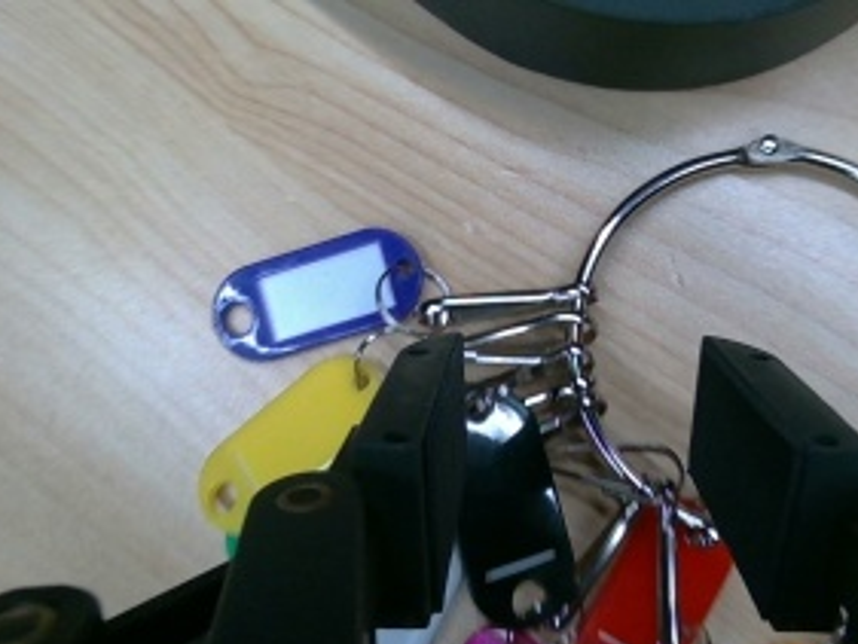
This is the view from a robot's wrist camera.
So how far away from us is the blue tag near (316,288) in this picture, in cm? 14.2 centimetres
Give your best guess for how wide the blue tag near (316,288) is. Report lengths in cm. 2.0 centimetres
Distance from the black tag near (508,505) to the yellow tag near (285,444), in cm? 5.0 centimetres
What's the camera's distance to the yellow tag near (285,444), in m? 0.140 metres
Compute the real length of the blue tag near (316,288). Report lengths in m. 0.047 metres
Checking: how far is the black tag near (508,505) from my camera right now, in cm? 12.6 centimetres
